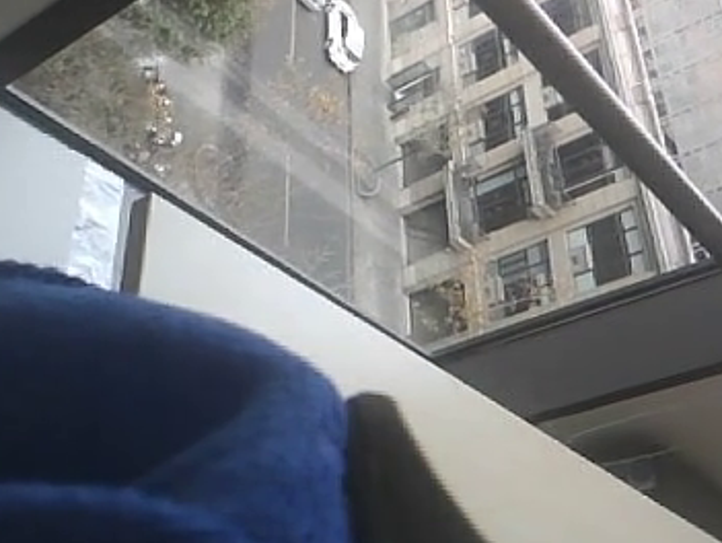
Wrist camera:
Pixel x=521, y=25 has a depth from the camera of 1.34 meters.
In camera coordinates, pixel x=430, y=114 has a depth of 3.24 meters.
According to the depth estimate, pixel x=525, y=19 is 1.34 meters from the camera.
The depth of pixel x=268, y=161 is 2.50 meters.
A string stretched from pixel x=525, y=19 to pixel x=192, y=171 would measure 1.10 meters.
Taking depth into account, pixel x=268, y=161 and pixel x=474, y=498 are 1.52 meters apart.
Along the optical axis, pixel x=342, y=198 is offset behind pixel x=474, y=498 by 1.63 meters.
